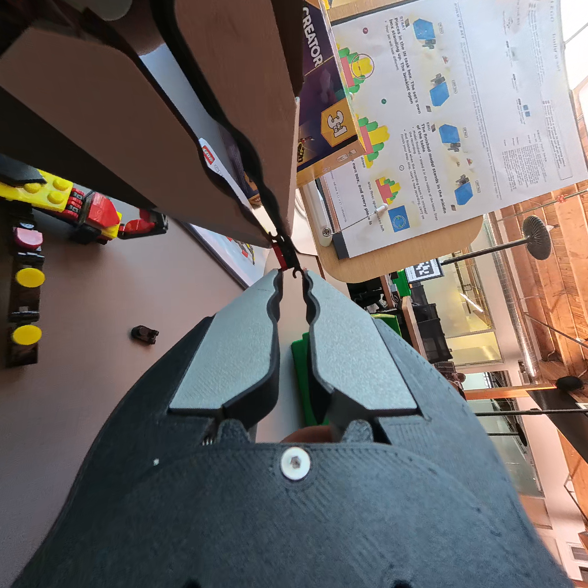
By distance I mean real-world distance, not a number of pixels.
distance the point at 432,50 to the point at 277,420 ... 0.490 m.
the point at 310,574 ↔ the point at 575,185 distance ... 5.763 m.
the point at 432,50 depth from viewpoint ... 0.320 m.
the point at 30,282 behind the point at 310,574 (depth) ... 0.065 m.
depth to the point at 421,331 ... 2.562 m.
